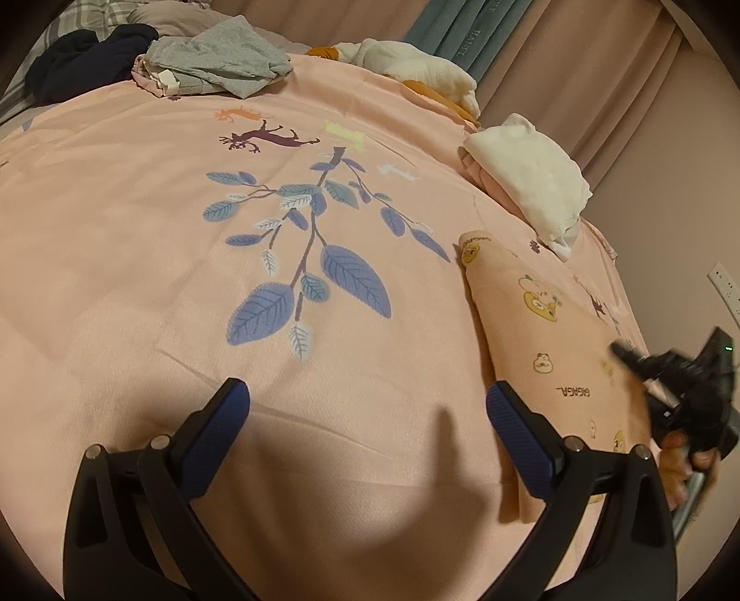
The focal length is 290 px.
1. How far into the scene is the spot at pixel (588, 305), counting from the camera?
37.9 centimetres.
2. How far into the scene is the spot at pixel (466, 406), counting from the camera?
14.1 centimetres.
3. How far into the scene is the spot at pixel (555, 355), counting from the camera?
12.9 centimetres.
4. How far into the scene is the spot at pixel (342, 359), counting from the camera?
12.8 centimetres.
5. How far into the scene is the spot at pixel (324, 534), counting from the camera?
7.5 centimetres.
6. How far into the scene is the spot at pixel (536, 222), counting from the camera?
43.4 centimetres.
